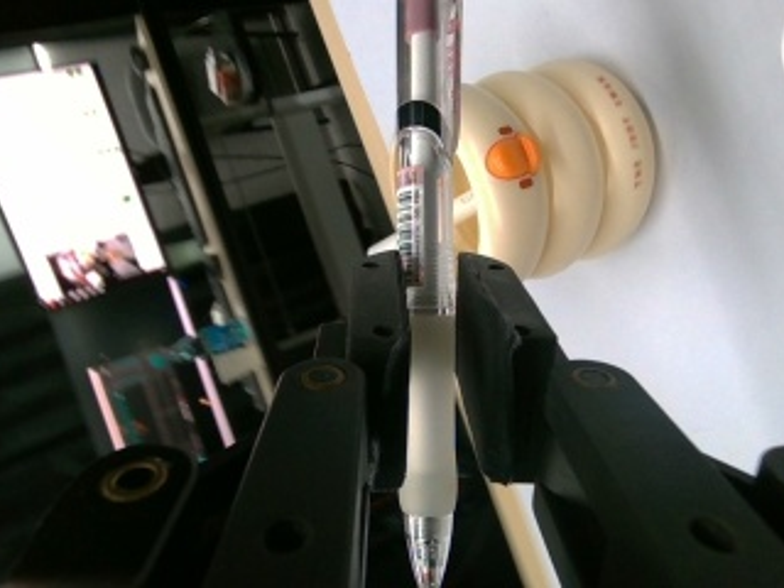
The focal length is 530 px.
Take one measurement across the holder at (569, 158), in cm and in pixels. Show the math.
Real span ≈ 10.0 cm
Edges: (556, 62), (556, 273)
Apparent span = 273 - 62 = 211 px
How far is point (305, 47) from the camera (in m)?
2.227
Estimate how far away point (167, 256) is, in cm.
150.5
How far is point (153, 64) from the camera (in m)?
1.105
